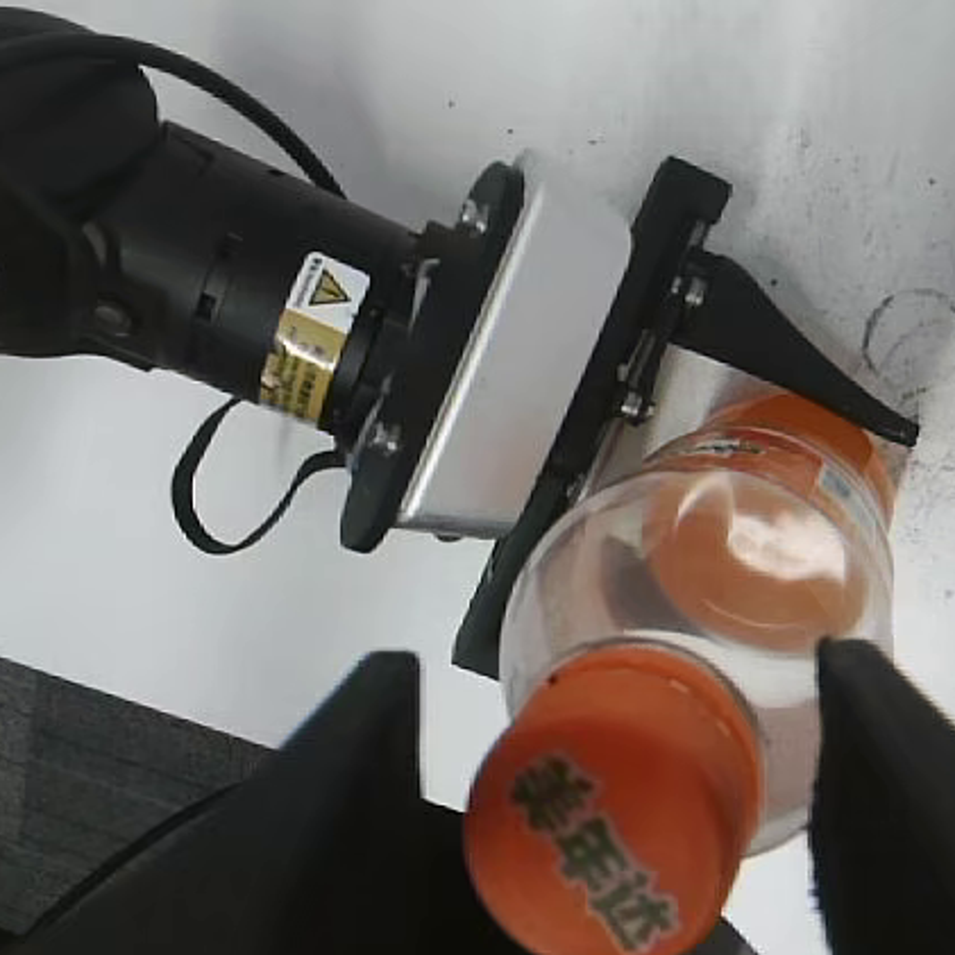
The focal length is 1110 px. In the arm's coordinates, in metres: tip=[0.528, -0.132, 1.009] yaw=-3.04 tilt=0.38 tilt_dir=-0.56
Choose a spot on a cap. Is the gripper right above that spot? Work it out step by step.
Cap: at (613, 829)
Spot straight below the gripper: (618, 734)
Gap right in the image: about 0.004 m
Gap up in the image: about -0.002 m
Image right, in the arm's axes = (cos(yaw), sin(yaw)) = (cos(-3.04), sin(-3.04)) = (-0.995, -0.101)
Image up, in the arm's axes = (-sin(yaw), cos(yaw)) = (0.101, -0.995)
Move = gap right * image right + gap up * image up = 0.004 * (-0.995, -0.101) + (-0.002) * (0.101, -0.995) = (-0.004, 0.002) m
New position = tip + move = (0.528, -0.132) + (-0.004, 0.002) = (0.524, -0.130) m
Length of the move = sqrt((-0.004)^2 + 0.002^2) = 0.004 m
Lined up (within 0.02 m)? 0.004 < 0.02, so yes
